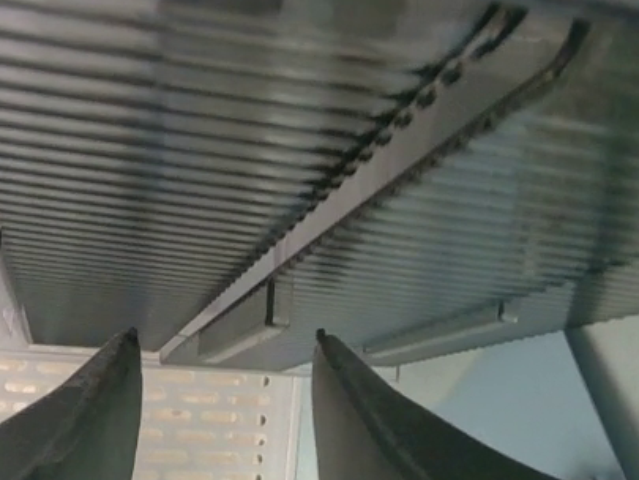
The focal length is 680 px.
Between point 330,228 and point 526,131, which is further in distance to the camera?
point 330,228

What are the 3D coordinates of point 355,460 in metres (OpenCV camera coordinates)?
(0.005, 0.030, 0.092)

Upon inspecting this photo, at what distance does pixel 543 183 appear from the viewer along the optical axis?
0.088 m

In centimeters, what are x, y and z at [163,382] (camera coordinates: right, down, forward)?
(-9.2, 8.4, 38.8)

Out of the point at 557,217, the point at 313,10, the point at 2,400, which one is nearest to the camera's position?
the point at 313,10

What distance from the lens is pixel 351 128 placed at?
0.249ft

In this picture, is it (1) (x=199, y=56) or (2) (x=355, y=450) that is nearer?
(1) (x=199, y=56)

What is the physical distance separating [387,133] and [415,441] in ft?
0.131

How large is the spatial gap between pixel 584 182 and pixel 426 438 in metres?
0.037

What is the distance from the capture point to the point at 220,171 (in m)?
0.089

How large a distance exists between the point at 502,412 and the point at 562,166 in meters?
0.161

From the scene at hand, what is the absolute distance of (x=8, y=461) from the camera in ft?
0.248

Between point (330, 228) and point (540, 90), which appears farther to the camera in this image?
point (330, 228)

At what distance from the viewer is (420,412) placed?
0.101 meters

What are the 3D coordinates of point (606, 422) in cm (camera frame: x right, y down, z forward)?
(7.6, 4.9, 19.0)

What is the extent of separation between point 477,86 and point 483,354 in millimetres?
189

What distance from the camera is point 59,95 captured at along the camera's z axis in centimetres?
7.0

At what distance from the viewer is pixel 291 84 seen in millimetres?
68

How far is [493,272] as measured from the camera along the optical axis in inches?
5.09

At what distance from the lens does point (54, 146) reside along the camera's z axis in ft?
0.267

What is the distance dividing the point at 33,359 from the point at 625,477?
30.1 centimetres

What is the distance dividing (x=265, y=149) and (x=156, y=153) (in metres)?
0.014

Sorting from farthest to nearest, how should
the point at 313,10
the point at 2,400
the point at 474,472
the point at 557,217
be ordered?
the point at 2,400, the point at 557,217, the point at 474,472, the point at 313,10
